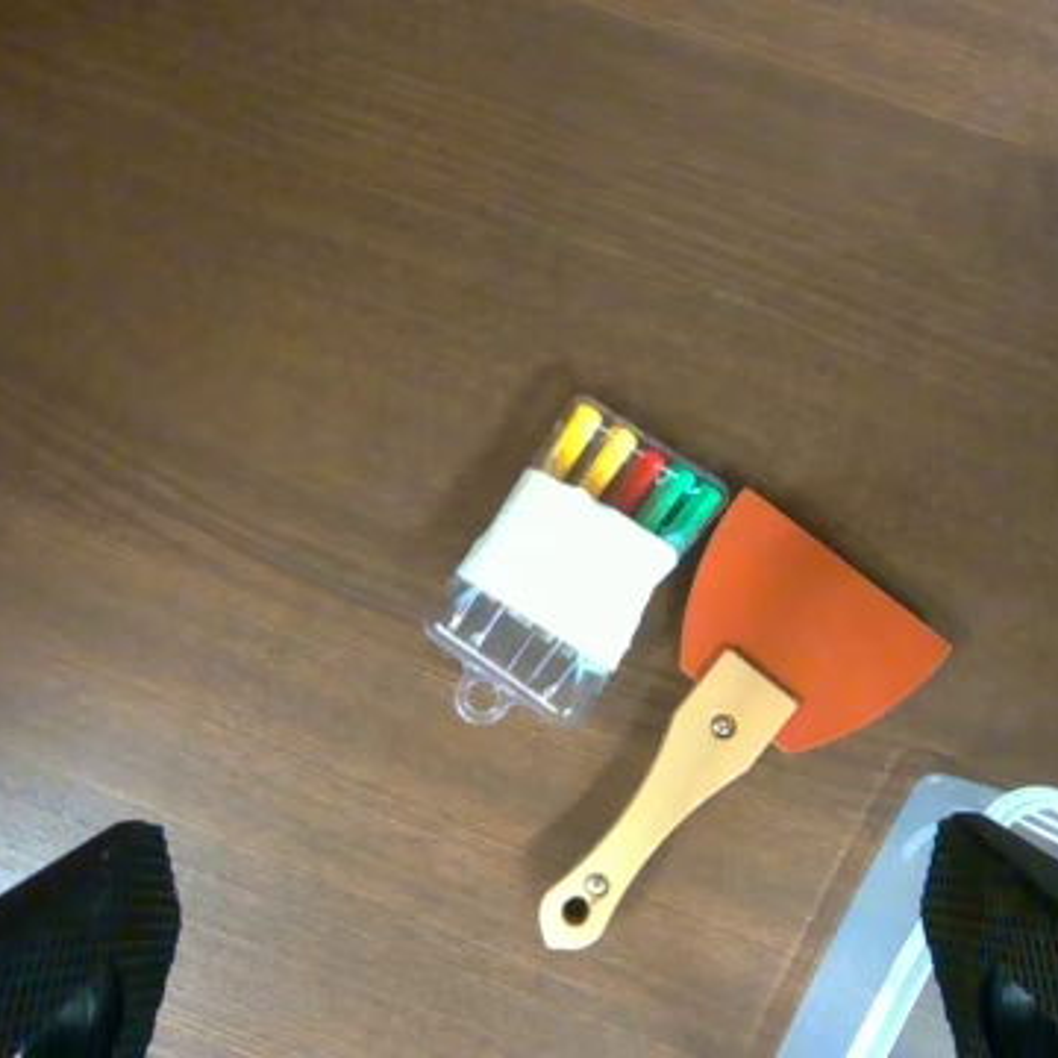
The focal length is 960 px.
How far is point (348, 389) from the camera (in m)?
0.396
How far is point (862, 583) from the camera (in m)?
0.363
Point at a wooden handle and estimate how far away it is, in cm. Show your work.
Position in the image: (736, 709)
Edge pixels: (550, 947), (762, 676)
Size in the image = √((762 - 550)² + (947 - 676)²) = 344 px
Real size ≈ 12.9 cm
Distance from the camera = focal length × real size / size in the image = 960 × 12.9 / 344 = 36.0 cm
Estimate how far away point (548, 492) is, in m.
0.359
